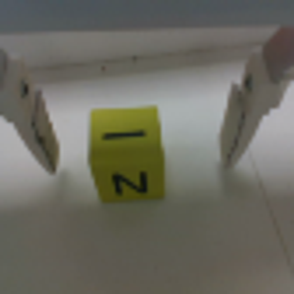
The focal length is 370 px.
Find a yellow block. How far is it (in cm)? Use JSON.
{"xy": [127, 159], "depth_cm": 16.6}
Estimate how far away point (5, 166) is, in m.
0.21
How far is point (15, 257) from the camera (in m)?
0.18
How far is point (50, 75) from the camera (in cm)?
24.7
